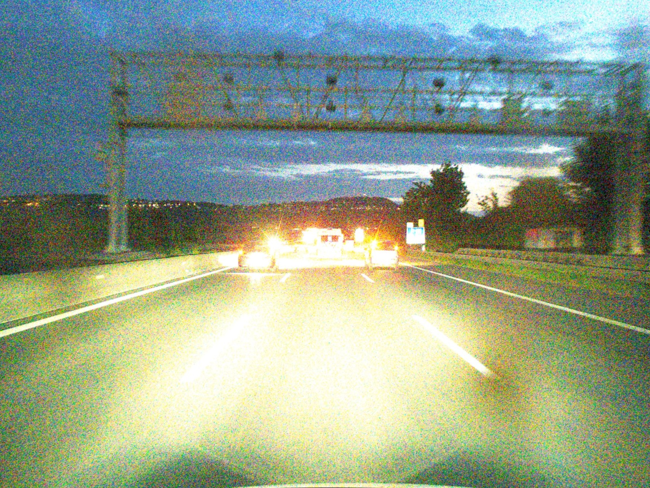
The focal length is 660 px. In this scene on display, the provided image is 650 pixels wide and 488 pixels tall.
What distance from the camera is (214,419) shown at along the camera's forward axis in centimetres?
564

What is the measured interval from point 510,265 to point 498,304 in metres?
17.6

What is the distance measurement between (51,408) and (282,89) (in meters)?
17.7

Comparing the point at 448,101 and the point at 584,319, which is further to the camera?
the point at 448,101

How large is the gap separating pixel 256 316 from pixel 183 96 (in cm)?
1167

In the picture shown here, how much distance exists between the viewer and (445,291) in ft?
69.0

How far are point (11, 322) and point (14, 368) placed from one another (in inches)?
181

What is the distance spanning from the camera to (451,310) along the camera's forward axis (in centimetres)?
1523

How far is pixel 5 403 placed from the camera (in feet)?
20.1

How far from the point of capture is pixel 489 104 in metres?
24.0

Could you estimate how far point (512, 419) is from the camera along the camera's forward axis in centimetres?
579

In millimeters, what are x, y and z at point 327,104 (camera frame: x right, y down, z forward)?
(93, -4518, 22233)

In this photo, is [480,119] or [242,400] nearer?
[242,400]

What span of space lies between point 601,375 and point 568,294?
13.6 meters

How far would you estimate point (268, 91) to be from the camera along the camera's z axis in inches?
895

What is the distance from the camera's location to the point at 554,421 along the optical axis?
5.70 m

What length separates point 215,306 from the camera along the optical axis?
15.4 meters

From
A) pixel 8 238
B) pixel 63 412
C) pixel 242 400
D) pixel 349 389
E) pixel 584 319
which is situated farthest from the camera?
pixel 8 238

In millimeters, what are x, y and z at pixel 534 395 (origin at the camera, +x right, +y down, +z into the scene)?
(2114, 1457, 6611)

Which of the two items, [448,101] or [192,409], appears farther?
[448,101]

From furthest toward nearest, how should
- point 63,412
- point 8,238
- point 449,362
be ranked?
point 8,238 → point 449,362 → point 63,412

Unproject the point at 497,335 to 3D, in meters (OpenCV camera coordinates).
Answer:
(2.89, 1.47, 11.00)

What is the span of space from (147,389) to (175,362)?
165 centimetres
